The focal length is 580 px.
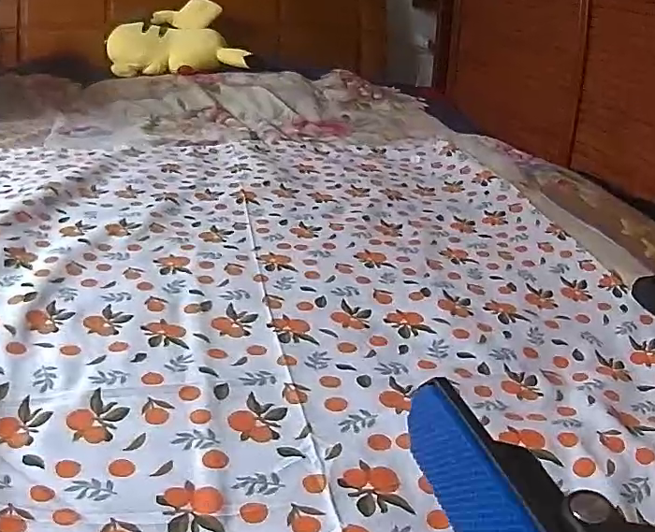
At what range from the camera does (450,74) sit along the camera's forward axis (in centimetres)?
192.4

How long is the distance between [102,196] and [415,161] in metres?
0.693

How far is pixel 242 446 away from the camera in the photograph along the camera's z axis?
1.490 feet

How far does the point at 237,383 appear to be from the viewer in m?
0.531

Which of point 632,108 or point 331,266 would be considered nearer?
point 331,266

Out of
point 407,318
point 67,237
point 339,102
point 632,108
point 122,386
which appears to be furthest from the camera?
point 339,102

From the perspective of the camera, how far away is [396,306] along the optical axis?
27.66 inches

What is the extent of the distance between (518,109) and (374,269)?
1.024 m

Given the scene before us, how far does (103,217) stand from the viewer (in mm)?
840

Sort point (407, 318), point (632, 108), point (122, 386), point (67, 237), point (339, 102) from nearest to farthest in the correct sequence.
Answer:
1. point (122, 386)
2. point (407, 318)
3. point (67, 237)
4. point (632, 108)
5. point (339, 102)

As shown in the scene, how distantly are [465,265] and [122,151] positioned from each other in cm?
75.7

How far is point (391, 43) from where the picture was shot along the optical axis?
7.481 feet

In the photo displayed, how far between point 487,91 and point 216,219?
3.833 ft

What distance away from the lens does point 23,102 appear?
1.465 m

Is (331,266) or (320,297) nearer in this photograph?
(320,297)

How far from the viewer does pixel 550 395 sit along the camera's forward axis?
22.21 inches

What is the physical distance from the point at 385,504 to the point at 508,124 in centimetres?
143.2

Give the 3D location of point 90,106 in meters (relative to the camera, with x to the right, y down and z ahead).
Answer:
(-0.687, -0.474, 1.543)

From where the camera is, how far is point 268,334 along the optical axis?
2.026ft

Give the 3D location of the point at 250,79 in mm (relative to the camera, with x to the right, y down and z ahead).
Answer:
(-231, -591, 1755)

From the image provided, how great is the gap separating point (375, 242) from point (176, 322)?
362 mm

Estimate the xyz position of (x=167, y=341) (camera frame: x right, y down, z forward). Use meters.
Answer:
(-0.163, 0.080, 0.575)
